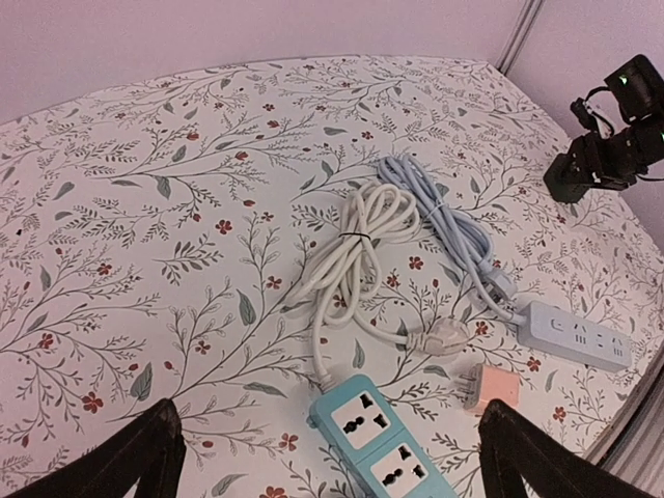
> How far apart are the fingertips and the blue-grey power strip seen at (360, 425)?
Looks like 161 millimeters.
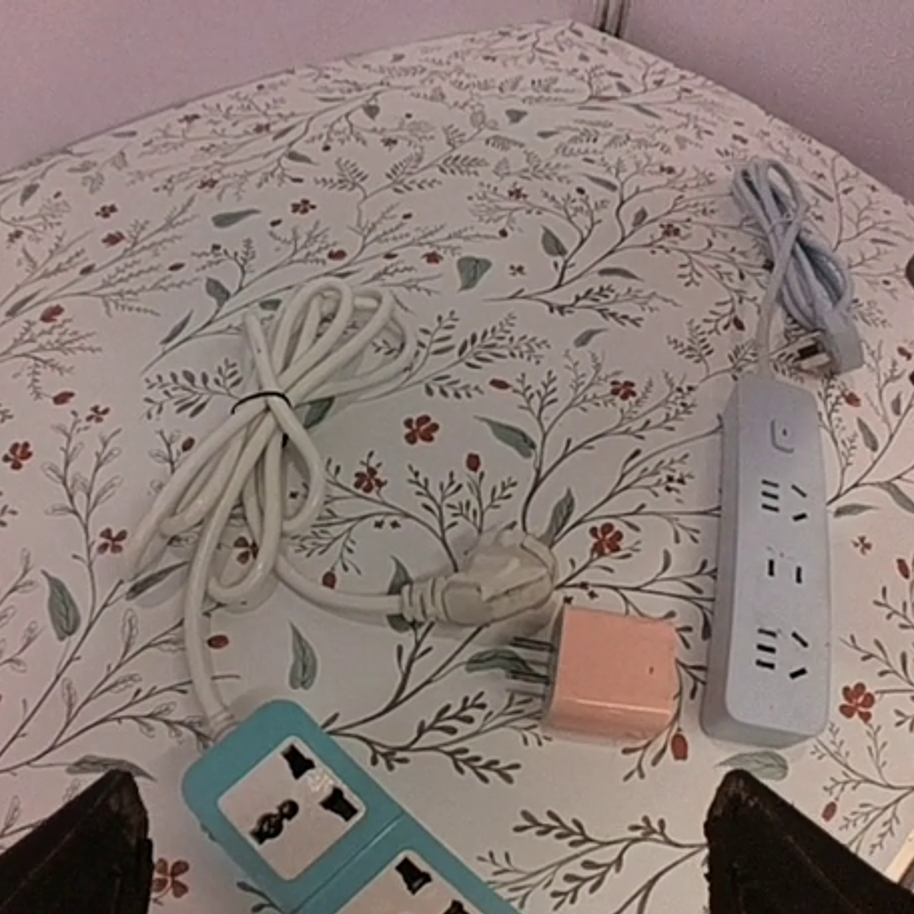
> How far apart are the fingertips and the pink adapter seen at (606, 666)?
Looks like 139 millimeters.
